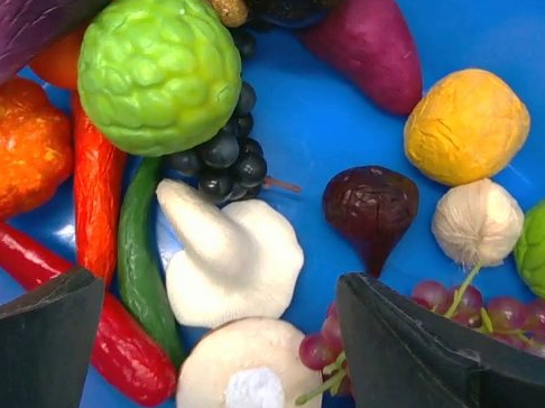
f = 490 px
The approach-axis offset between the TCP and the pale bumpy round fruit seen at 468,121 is 11.5 cm.
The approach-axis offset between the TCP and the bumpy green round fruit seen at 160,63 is 8.2 cm.
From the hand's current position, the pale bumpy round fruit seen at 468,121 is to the right.
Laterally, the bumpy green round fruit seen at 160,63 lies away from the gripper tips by 2.2 cm left.
